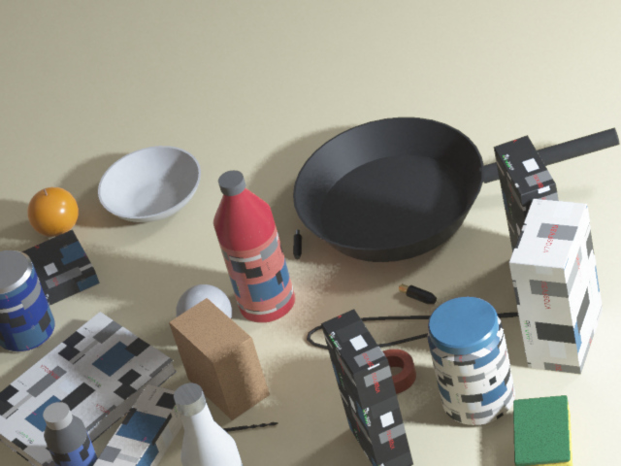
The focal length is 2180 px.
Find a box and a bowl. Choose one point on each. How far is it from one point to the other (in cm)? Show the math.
Box: at (219, 358), depth ≈ 245.1 cm
Bowl: at (149, 183), depth ≈ 283.9 cm
Gap in the image plane ≈ 23.2 cm
Depth gap = 283.9 − 245.1 = 38.8 cm
Straight-line distance = √(gap in the image plane² + depth gap²) = √(23.2² + 38.8²) = 45.2 cm
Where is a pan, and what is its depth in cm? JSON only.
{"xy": [403, 185], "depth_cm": 274.2}
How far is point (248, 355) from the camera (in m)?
2.477
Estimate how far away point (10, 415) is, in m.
2.563
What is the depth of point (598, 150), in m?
2.647
